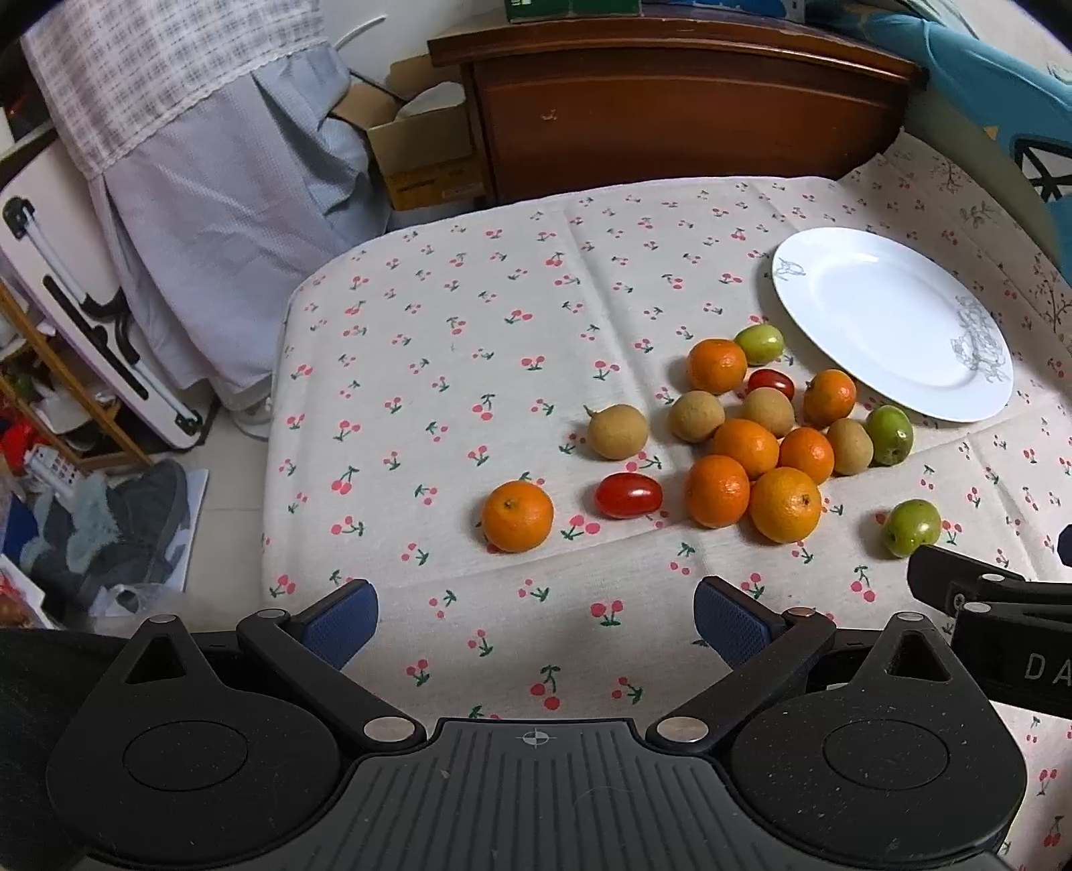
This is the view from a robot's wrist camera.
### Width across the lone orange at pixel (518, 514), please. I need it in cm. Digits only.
3.2

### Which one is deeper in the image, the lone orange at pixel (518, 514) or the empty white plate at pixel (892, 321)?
empty white plate

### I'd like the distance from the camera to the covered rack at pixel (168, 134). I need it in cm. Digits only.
34.4

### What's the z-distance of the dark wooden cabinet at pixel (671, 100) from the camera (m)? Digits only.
0.366

